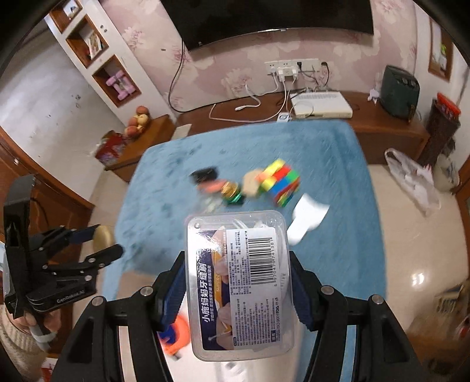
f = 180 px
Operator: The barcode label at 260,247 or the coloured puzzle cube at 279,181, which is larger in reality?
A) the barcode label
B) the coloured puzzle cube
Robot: B
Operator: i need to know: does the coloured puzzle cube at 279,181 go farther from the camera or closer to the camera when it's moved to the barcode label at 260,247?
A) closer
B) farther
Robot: A
